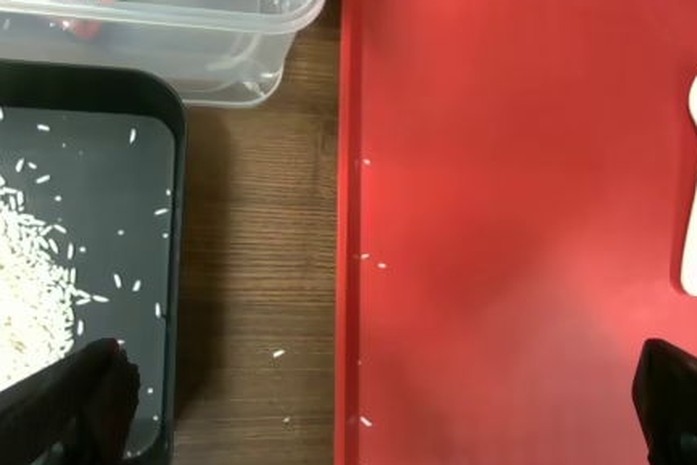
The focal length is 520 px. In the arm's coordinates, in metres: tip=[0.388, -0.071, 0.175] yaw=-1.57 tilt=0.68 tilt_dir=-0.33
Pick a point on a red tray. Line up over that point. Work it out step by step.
Red tray: at (548, 4)
Spot straight below the gripper: (292, 307)
Gap right in the image ~ 0.157 m
Gap up in the image ~ 0.191 m
Image right, in the arm's axes = (cos(yaw), sin(yaw)) = (cos(-1.57), sin(-1.57)) = (0.001, -1.000)
Image up, in the arm's axes = (-sin(yaw), cos(yaw)) = (1.000, 0.001)
Move = gap right * image right + gap up * image up = 0.157 * (0.001, -1.000) + 0.191 * (1.000, 0.001) = (0.191, -0.157) m
Target = tip + move = (0.388, -0.071) + (0.191, -0.157) = (0.579, -0.228) m
Distance to move = sqrt(0.191**2 + (-0.157)**2) = 0.247 m
Lined up before moving (within 0.02 m)? 0.247 >= 0.02, so no
